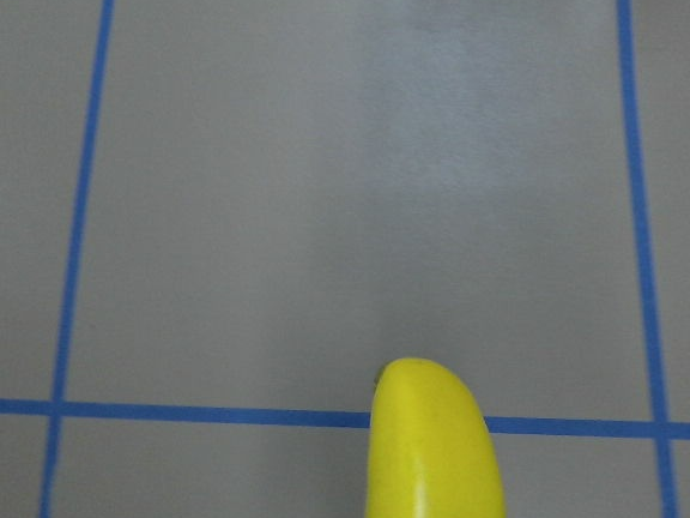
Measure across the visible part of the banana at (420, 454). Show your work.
Real size ≈ 3.7 cm
Edge pixels: (368, 454), (494, 454)
Apparent size = 494 - 368 = 126 px
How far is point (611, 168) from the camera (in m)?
0.377
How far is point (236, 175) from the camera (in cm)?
40.5
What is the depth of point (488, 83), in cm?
39.8
